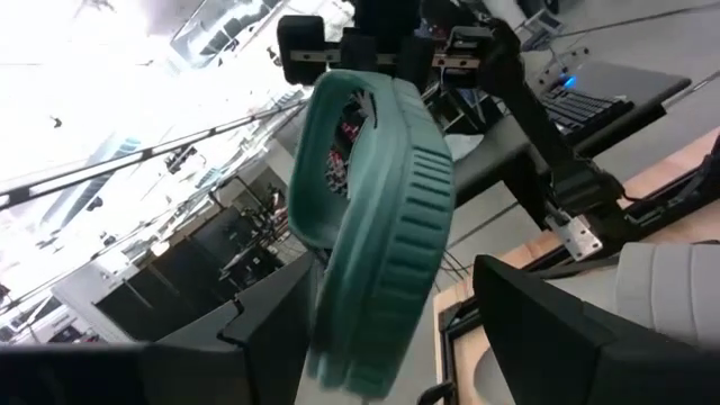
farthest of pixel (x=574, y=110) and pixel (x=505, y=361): Pixel (x=574, y=110).
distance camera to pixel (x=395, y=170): 96mm.
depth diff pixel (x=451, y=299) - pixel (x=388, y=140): 749mm.
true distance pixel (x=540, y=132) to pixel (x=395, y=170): 564mm.
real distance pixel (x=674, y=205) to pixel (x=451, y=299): 457mm.
